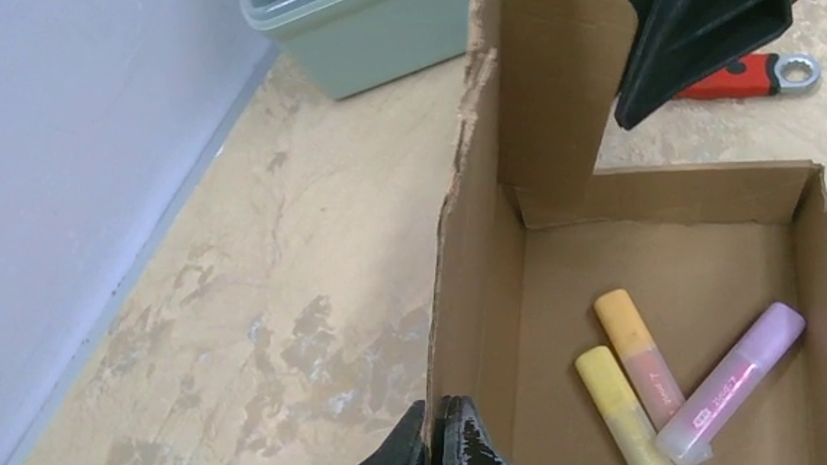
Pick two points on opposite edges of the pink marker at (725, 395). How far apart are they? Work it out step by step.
True size ≈ 11.2 cm
Opposite edges: (671, 457), (797, 313)
Apparent size = √((797 - 671)² + (457 - 313)²) = 191 px
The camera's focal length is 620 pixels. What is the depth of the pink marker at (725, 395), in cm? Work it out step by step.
Distance from the camera = focal length · true size / apparent size = 620 · 11.2 / 191 = 36.4 cm
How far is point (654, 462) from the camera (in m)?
0.362
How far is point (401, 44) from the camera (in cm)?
50.7
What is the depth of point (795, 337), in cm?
36.4
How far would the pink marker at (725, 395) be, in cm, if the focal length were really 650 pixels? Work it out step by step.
Distance from the camera = focal length · true size / apparent size = 650 · 11.2 / 191 = 38.1 cm
